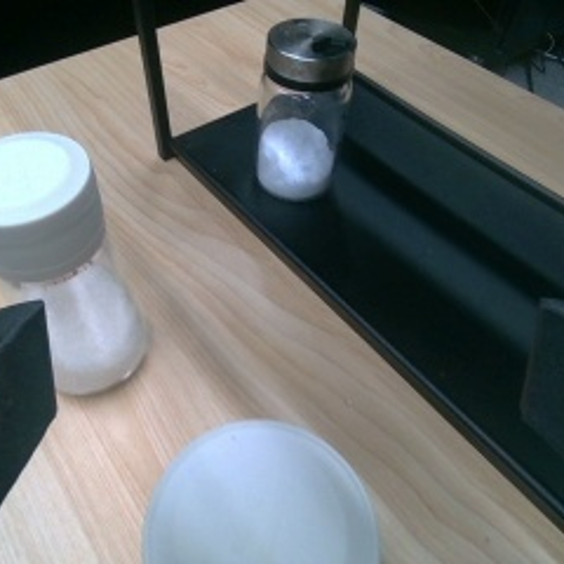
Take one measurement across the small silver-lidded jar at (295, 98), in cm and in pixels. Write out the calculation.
Real size ≈ 5.4 cm
Endpoints: (261, 94), (349, 105)
Size in the image = √((349 - 261)² + (105 - 94)²) = 89 px
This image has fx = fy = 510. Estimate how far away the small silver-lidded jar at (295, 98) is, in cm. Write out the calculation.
Depth = focal length × real size / size in the image = 510 × 5.4 / 89 = 30.9 cm
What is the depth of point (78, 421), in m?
0.269
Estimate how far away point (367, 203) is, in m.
0.358
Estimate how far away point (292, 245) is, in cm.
33.2
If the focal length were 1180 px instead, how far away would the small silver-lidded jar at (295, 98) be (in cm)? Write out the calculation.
Depth = focal length × real size / size in the image = 1180 × 5.4 / 89 = 71.6 cm
